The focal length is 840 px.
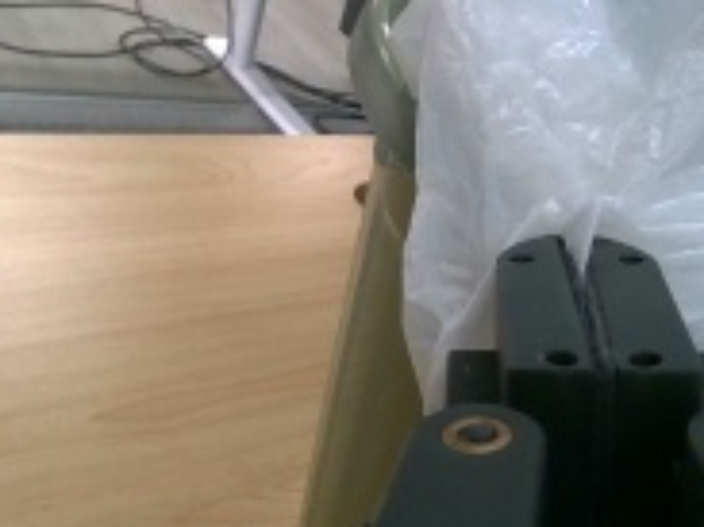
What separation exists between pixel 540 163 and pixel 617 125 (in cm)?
2.0

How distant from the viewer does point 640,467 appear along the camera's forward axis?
0.274 ft

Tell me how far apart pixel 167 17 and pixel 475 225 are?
7.508 ft

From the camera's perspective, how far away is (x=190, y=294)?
41.0 cm

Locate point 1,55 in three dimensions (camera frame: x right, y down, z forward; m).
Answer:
(-0.688, -0.414, 1.888)

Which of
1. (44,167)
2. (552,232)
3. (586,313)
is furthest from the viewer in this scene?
(44,167)

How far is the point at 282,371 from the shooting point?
37.9 centimetres

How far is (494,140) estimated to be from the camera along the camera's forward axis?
13.9 cm

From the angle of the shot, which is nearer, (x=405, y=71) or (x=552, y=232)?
(x=552, y=232)

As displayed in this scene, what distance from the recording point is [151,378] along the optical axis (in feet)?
1.171

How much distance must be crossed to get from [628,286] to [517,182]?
38 mm

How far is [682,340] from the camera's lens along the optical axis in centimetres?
8.7

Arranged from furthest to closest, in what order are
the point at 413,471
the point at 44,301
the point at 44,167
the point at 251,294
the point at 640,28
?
the point at 44,167, the point at 251,294, the point at 44,301, the point at 640,28, the point at 413,471

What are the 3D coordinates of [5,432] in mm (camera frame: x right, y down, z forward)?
(-119, 60, 316)

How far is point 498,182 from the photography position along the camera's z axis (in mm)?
136

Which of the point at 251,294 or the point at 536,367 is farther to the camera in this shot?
the point at 251,294

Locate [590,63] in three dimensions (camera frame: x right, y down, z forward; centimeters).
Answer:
(4.5, -3.8, 15.4)

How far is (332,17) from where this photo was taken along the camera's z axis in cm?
271.1

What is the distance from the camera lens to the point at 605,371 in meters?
0.085

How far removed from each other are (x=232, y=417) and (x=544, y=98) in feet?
0.778

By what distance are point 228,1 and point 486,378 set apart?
2.376 m

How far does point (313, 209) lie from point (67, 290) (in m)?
0.159

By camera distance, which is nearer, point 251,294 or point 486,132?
point 486,132
